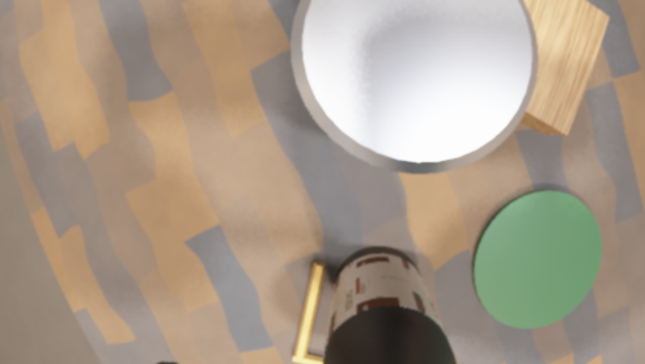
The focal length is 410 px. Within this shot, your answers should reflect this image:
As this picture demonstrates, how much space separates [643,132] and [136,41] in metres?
0.32

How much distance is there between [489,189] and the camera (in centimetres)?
21.8

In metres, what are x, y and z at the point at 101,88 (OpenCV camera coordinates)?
(-0.139, -0.059, 0.228)

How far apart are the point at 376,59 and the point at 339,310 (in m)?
0.10

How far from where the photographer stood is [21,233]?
3.575 ft

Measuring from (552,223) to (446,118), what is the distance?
15.1cm

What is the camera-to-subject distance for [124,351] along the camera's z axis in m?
0.25

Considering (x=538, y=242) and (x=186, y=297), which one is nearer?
(x=538, y=242)

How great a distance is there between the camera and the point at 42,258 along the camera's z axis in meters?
1.09

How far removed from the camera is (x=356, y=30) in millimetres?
107

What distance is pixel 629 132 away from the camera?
0.20 m

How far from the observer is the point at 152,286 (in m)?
0.24

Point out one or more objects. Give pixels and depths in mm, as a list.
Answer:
- hex key (310, 317): 229 mm
- bottle (385, 345): 126 mm
- can (415, 58): 107 mm
- block (559, 49): 175 mm
- coaster (537, 258): 216 mm

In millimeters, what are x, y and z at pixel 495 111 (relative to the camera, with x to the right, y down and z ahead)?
(48, -20, 107)

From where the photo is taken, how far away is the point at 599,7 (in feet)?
0.65

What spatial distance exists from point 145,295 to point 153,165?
0.09m
